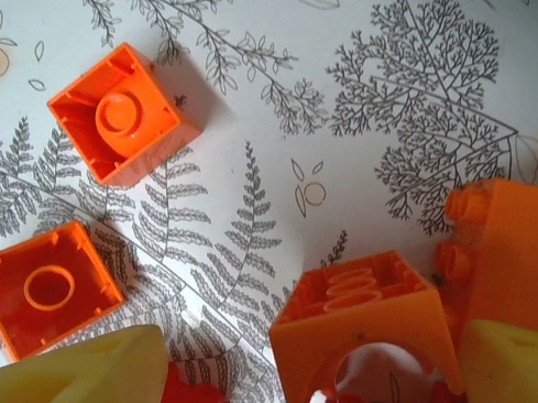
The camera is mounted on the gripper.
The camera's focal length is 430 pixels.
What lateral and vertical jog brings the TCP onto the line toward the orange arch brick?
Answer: Right 8 mm, then up 17 mm
